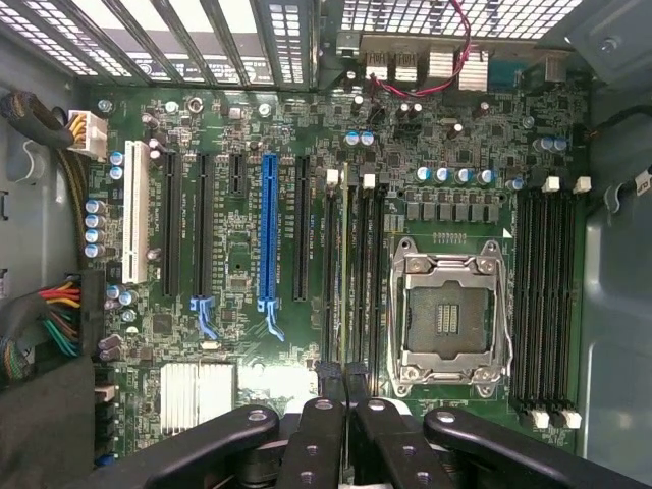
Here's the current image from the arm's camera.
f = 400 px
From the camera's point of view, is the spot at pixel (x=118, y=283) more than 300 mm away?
no
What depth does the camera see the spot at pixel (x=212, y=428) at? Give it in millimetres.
93 mm
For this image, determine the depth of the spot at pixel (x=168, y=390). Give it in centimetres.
24.9 cm
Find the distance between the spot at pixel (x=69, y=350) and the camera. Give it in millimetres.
229 mm
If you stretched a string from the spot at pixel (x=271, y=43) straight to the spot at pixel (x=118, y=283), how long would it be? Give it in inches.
6.8 in
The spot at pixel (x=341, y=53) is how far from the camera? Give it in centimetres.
23.5 cm
